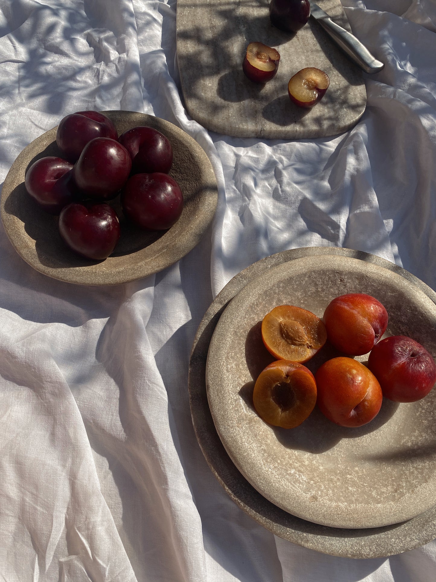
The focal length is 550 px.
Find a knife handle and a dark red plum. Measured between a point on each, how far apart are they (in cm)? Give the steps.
Knife handle: pixel (351, 46), depth ≈ 60.0 cm
Dark red plum: pixel (152, 200), depth ≈ 45.7 cm
Difference in the image plane ≈ 27.8 cm
Depth difference = 60.0 - 45.7 = 14.3 cm
Total distance = sqrt(difference in the image plane^2 + depth difference^2) = sqrt(27.8^2 + 14.3^2) = 31.3 cm
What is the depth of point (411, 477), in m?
0.39
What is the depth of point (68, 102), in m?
0.58
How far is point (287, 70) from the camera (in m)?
0.60
